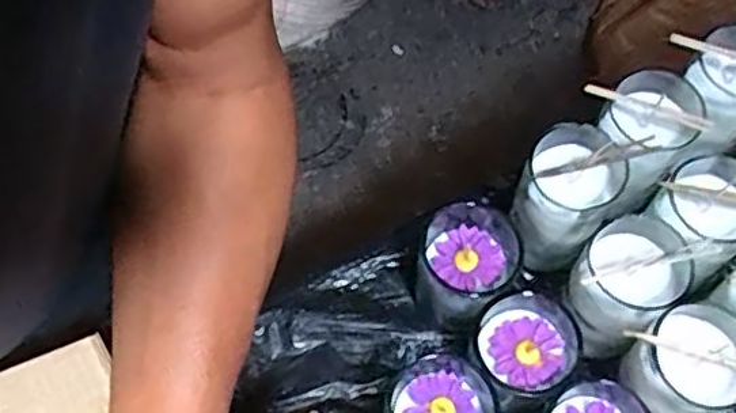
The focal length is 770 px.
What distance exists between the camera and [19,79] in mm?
276

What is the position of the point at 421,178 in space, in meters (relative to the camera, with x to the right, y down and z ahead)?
(0.108, -0.056, 1.551)

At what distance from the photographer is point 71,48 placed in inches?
11.21

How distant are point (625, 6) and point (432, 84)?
0.396 meters

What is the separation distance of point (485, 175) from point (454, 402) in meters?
1.024

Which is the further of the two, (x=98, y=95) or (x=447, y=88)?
(x=447, y=88)

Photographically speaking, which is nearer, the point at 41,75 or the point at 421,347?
the point at 41,75

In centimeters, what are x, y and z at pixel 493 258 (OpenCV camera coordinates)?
(9.1, 3.8, 55.8)

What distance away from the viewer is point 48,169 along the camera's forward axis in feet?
1.071

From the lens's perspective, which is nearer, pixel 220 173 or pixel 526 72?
pixel 220 173

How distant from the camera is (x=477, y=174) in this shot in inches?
59.58

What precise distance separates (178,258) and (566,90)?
1281 mm

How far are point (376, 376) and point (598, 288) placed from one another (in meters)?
0.183

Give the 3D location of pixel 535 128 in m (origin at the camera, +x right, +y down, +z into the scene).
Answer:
(0.328, -0.153, 1.509)

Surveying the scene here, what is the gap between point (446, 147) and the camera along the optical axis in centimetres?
149.8

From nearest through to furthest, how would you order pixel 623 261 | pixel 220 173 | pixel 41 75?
pixel 41 75 < pixel 220 173 < pixel 623 261

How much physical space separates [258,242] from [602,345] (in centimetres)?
28.2

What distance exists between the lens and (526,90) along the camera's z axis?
5.064 ft

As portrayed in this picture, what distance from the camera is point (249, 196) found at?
393 millimetres

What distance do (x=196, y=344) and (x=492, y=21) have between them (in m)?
1.326

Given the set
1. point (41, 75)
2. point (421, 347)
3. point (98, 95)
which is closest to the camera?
point (41, 75)

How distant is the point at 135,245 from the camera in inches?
15.74

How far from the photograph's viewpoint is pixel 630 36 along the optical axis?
1.320 meters
